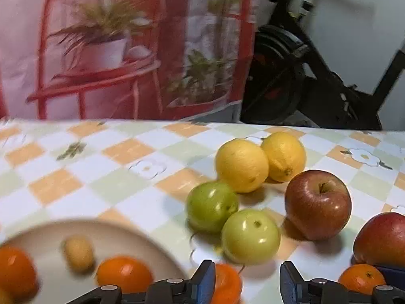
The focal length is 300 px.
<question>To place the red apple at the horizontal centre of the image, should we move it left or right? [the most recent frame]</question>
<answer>left</answer>
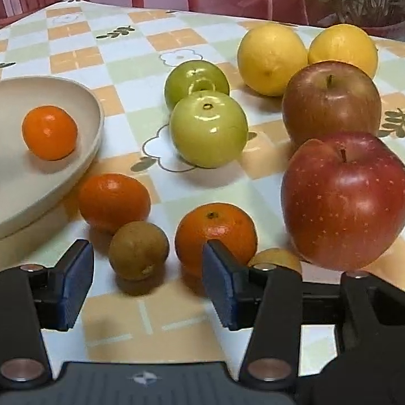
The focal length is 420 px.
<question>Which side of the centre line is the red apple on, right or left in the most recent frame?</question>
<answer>right</answer>
